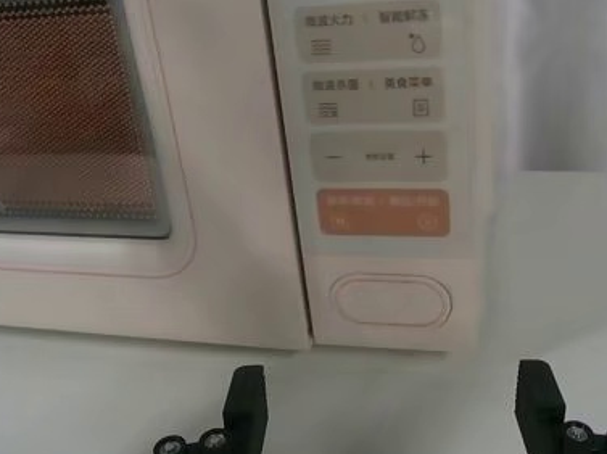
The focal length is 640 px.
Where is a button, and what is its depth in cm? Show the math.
Location: (371, 300)
Endpoints: (333, 297), (449, 302)
Size in the image = √((449 - 333)² + (302 - 297)²) = 116 px
Actual size ≈ 5.4 cm
Distance = focal length · actual size / size in the image = 640 · 5.4 / 116 = 29.8 cm
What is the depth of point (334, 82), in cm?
26.0
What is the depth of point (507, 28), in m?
0.569
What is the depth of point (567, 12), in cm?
55.1
